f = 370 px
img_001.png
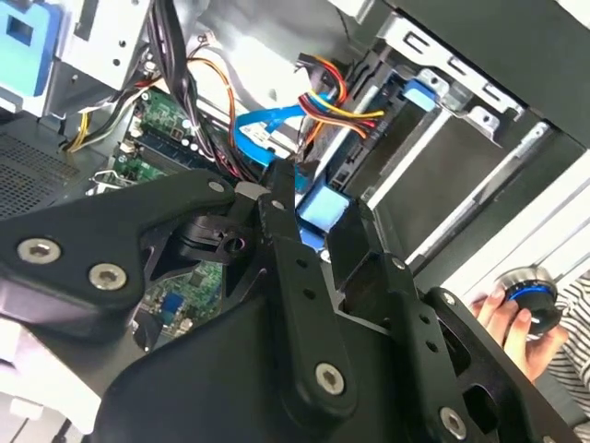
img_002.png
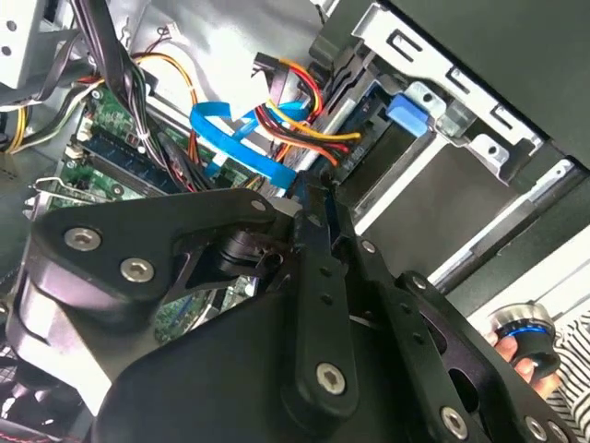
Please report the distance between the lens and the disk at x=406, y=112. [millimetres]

Around 139 millimeters

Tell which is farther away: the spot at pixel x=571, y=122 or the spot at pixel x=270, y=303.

The spot at pixel x=571, y=122

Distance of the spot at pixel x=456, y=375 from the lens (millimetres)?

Around 99 millimeters

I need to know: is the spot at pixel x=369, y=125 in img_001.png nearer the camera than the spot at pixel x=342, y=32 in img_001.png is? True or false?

True

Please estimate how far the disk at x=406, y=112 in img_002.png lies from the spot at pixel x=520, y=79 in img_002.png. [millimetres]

Around 38 millimeters

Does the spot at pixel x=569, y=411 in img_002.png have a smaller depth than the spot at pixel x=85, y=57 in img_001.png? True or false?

False

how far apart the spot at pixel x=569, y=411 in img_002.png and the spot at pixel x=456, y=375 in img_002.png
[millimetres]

Around 763 millimeters

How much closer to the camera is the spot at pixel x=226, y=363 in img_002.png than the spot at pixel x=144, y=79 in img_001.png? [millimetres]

243 millimeters

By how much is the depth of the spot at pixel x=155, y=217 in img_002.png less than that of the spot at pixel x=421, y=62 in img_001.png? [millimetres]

85 millimeters

